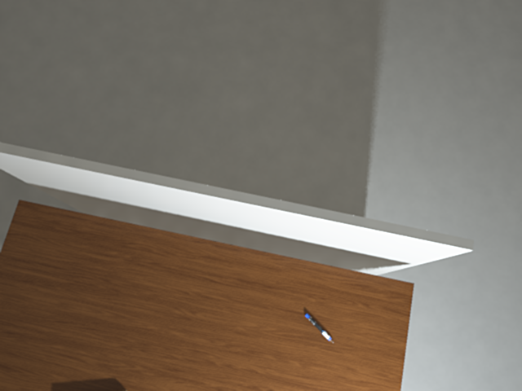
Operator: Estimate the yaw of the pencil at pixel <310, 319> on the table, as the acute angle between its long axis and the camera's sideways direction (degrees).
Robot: About 46°.
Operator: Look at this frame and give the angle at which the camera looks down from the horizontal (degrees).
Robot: About 76°.
